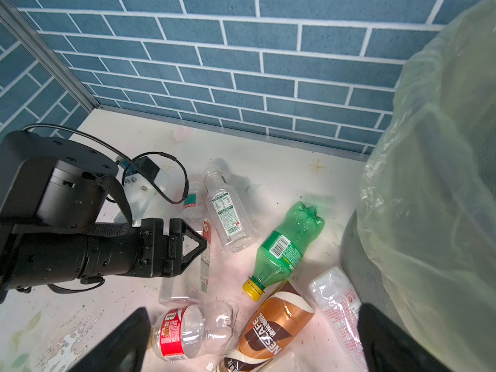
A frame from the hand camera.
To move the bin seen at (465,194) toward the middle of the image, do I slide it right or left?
left

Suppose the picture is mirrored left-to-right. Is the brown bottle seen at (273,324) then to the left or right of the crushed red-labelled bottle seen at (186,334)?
left

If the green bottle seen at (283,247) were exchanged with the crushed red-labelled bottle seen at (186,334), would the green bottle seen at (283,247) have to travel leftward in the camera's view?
yes

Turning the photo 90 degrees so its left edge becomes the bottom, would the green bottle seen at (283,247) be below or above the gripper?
above

